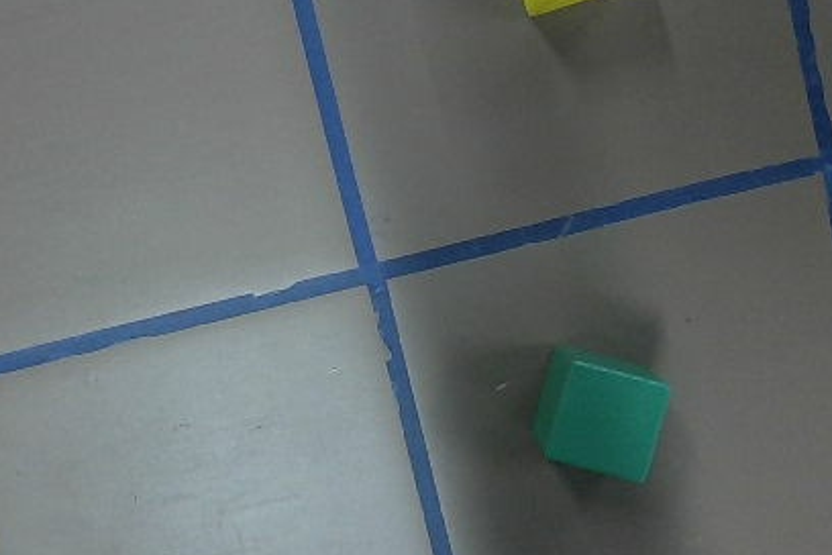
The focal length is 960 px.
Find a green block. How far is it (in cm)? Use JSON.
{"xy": [600, 419], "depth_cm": 44.6}
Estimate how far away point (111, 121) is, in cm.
48.3
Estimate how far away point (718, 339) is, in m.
0.496
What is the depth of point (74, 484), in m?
0.507
